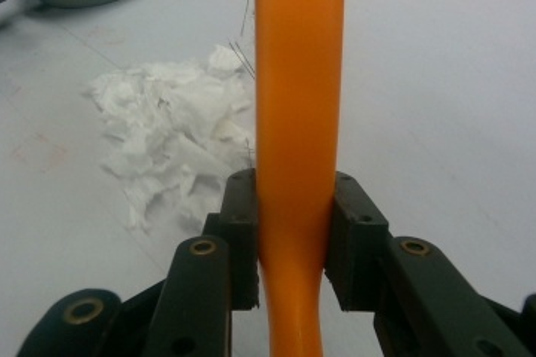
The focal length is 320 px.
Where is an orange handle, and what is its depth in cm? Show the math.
Location: (298, 26)
Endpoints: (258, 178), (334, 178)
Apparent span = 334 - 258 = 76 px
Actual span: about 2.0 cm
Distance from the camera = focal length * actual span / apparent span = 320 * 2.0 / 76 = 8.4 cm
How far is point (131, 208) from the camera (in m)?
0.215
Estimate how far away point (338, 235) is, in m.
0.083
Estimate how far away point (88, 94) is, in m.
0.288
